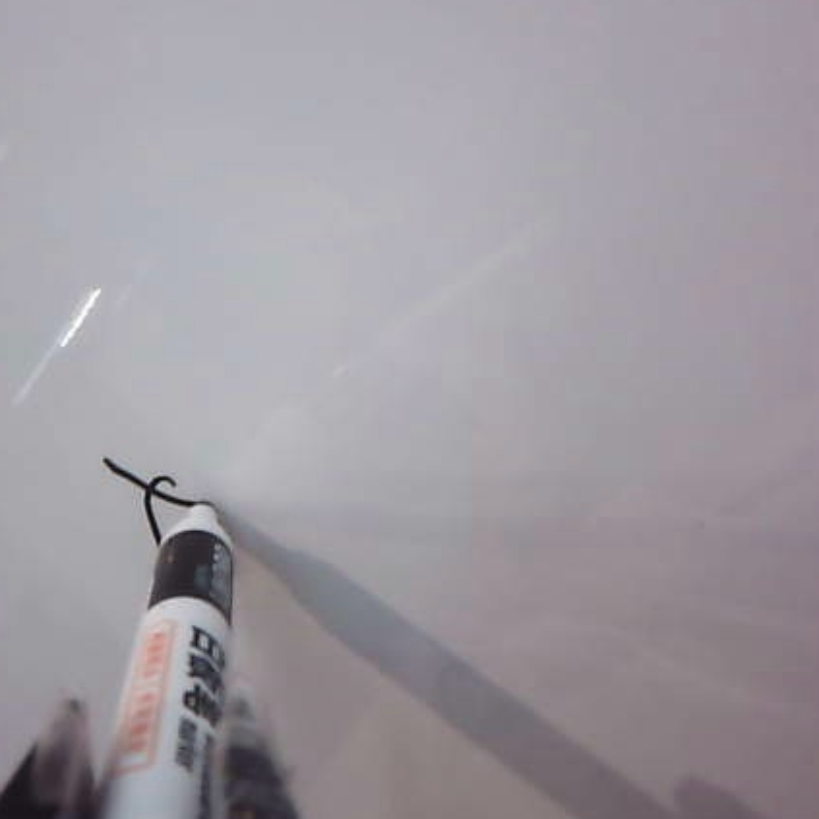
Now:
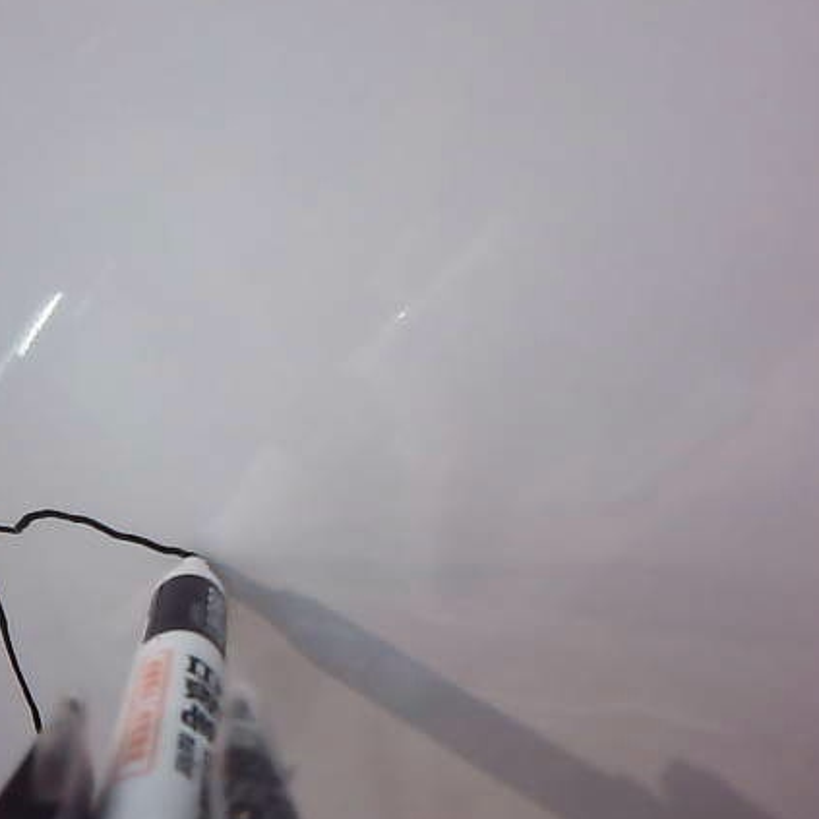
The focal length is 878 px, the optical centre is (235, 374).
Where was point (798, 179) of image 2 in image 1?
out of view
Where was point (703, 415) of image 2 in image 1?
out of view
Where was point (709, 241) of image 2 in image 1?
out of view
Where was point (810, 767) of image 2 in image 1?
out of view
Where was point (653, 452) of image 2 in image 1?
out of view
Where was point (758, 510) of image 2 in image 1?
out of view
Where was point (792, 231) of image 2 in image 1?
out of view
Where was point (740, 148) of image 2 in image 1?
out of view
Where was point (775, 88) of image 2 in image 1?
out of view
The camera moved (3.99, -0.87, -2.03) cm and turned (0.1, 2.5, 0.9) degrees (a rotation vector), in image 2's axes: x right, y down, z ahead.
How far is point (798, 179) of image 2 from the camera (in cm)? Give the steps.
Same point in image 1: out of view, so can't triangulate
Depth by eye ≈ 12.4 cm
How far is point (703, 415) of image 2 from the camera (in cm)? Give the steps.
Same point in image 1: out of view, so can't triangulate
Depth by eye ≈ 14.3 cm
